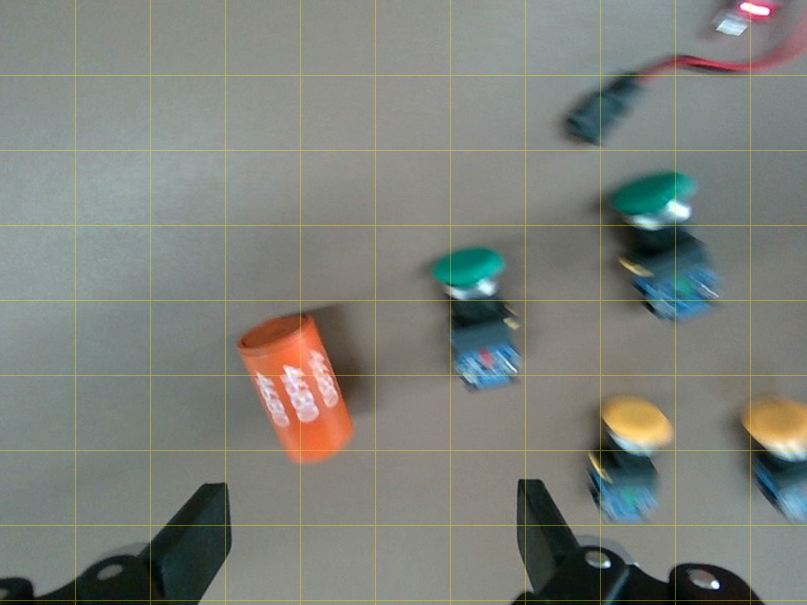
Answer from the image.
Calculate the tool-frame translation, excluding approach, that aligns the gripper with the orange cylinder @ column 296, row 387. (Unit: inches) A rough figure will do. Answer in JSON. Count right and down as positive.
{"right_in": -2, "down_in": 0}
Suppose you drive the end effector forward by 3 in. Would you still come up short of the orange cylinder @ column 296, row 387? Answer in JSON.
{"answer": true}
